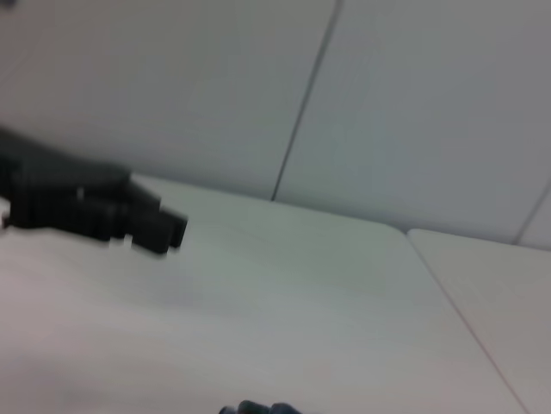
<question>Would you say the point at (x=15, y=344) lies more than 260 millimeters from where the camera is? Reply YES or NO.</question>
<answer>YES</answer>
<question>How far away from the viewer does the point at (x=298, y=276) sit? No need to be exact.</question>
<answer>552 millimeters</answer>
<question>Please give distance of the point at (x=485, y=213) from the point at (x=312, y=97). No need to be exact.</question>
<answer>320 millimeters</answer>
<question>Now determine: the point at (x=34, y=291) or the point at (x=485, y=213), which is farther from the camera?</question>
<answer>the point at (x=485, y=213)</answer>
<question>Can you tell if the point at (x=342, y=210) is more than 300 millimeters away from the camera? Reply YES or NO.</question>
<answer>YES</answer>
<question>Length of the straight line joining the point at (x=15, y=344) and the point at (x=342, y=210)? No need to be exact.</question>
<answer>444 millimeters</answer>
